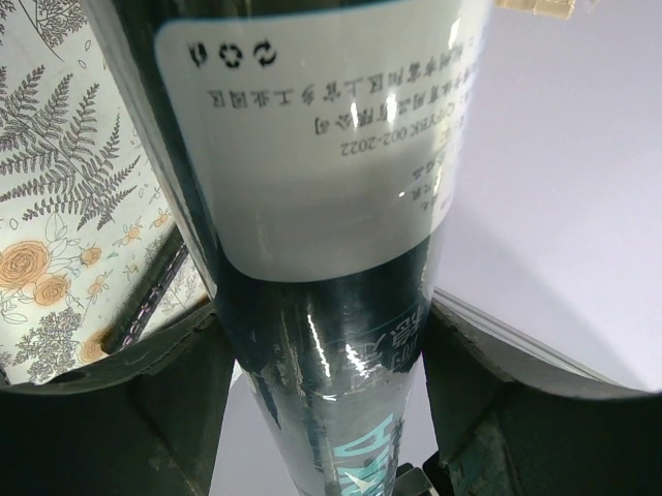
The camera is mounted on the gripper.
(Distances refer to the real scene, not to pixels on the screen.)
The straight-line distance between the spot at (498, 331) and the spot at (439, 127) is 1077 mm.
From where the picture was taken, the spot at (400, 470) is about 364 mm away.
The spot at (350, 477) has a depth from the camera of 160 mm.
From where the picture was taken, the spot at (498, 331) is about 1040 mm away.
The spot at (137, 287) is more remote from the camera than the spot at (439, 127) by 345 mm.
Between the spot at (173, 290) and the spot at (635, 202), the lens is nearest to the spot at (173, 290).
